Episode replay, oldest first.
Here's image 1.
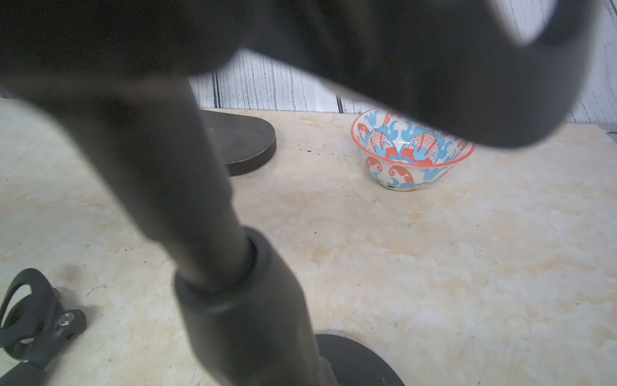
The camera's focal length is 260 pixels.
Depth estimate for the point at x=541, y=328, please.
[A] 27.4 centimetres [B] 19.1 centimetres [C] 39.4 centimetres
[B] 19.1 centimetres
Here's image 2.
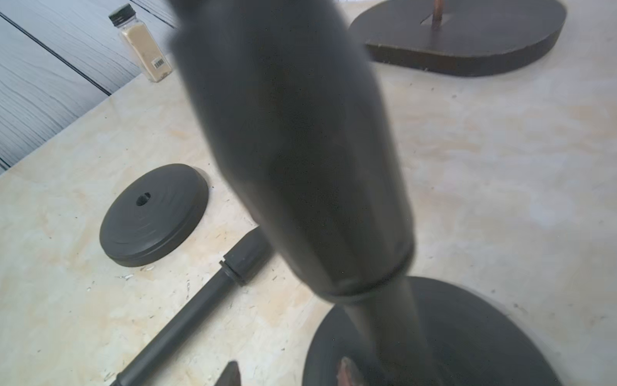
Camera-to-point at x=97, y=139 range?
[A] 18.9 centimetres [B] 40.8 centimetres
[B] 40.8 centimetres
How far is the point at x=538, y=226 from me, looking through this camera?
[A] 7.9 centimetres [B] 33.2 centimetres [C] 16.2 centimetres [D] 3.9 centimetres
[C] 16.2 centimetres
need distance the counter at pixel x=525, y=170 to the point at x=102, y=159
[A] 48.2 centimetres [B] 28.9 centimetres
[A] 48.2 centimetres
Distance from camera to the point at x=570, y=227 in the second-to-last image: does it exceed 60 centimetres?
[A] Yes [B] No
[B] No
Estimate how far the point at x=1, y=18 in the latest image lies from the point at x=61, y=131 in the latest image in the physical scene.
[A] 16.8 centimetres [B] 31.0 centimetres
[A] 16.8 centimetres
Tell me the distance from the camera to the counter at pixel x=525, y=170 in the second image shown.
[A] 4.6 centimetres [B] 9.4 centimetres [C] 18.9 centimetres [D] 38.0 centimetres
[C] 18.9 centimetres
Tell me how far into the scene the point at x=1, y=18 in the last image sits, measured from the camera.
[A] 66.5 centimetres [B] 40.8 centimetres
[B] 40.8 centimetres
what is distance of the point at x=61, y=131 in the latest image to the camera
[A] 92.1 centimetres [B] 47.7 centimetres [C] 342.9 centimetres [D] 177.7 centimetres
[B] 47.7 centimetres
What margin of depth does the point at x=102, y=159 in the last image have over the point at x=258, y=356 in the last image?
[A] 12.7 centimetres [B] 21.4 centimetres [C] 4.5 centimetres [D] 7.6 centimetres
[B] 21.4 centimetres
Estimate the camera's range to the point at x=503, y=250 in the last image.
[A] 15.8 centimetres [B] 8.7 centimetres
[A] 15.8 centimetres
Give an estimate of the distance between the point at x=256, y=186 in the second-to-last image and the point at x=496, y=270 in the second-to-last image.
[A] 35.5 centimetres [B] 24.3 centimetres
[B] 24.3 centimetres
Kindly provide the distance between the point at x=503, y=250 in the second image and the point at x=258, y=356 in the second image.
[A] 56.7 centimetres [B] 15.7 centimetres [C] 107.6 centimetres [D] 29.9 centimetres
[B] 15.7 centimetres
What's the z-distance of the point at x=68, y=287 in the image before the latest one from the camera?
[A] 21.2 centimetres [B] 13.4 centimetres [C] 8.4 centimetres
[A] 21.2 centimetres
